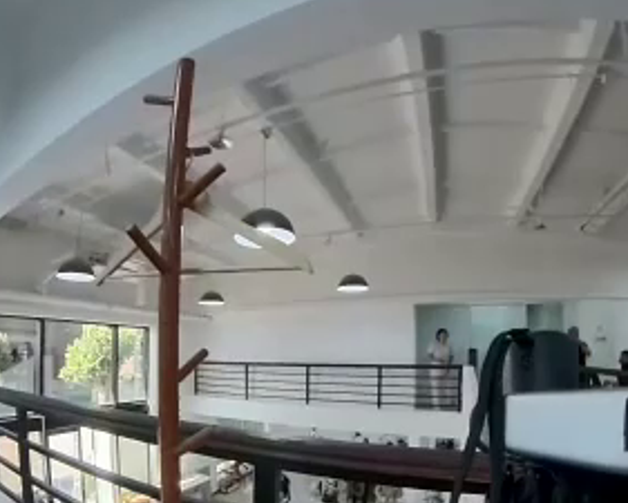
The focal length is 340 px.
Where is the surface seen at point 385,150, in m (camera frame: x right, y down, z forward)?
(0.887, -1.257, 4.327)

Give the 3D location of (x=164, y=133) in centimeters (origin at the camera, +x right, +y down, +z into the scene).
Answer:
(-151.6, -130.9, 339.9)

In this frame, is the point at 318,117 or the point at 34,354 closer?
the point at 318,117

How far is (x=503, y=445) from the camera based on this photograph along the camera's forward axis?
0.127 metres

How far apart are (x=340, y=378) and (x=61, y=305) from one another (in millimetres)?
5021

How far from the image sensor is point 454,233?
5832mm

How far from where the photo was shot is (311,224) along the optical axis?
5909 mm

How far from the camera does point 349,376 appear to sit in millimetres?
5876

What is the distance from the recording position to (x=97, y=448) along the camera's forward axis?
4.512m

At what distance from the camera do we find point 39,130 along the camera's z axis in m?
1.447

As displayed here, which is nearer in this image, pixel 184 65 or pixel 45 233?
pixel 184 65

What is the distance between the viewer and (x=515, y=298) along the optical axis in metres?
5.438

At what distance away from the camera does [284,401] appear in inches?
239.05

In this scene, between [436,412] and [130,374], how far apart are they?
586.9cm

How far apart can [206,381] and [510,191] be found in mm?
6733

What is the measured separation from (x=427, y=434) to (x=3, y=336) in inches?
285.49

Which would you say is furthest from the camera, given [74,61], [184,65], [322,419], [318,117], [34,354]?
[322,419]

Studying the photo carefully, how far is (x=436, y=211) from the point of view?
560.0 cm

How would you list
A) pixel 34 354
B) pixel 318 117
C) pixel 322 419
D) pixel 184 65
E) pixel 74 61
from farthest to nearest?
pixel 322 419
pixel 34 354
pixel 318 117
pixel 74 61
pixel 184 65

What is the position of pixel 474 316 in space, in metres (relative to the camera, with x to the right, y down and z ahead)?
(2.878, 1.039, 5.795)

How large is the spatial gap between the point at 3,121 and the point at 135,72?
5.388 feet

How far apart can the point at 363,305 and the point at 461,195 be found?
2.480 m

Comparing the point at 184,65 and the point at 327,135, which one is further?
the point at 327,135
